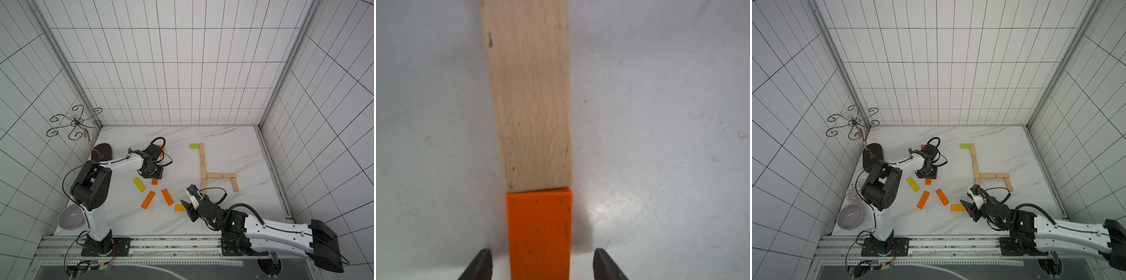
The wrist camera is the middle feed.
If I wanted my jaws lined up with the wooden block near (531, 94), how far would I slide sideways? [centimeters] Leave out the unit. Use signs: + is right.
-0.2
Distance and direction, both horizontal and vertical, from the gripper's aim to the orange block near (539, 243)? [centimeters] Leave out the unit. Use signs: + is right and down.
0.1, -1.9
distance camera the orange block near (539, 243)
[centimeters] Leave out the unit.
8.0
quick one: wrist camera frame, up or down for the fingers to point at the wooden block near (531, 94)
up
